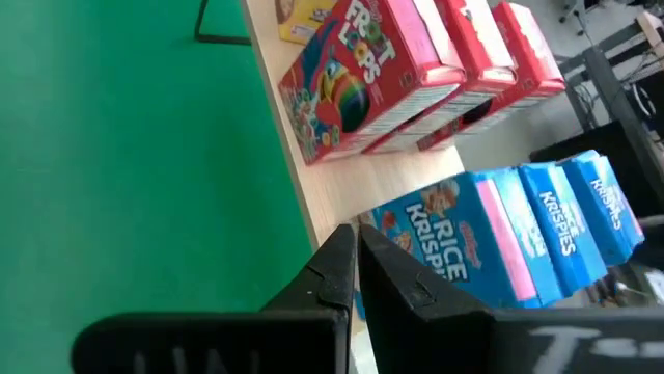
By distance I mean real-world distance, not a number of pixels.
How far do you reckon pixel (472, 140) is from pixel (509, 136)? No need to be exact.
Around 43 centimetres.
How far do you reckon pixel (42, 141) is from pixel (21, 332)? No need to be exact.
Around 16 centimetres.
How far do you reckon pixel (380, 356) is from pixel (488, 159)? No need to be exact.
Around 226 centimetres.
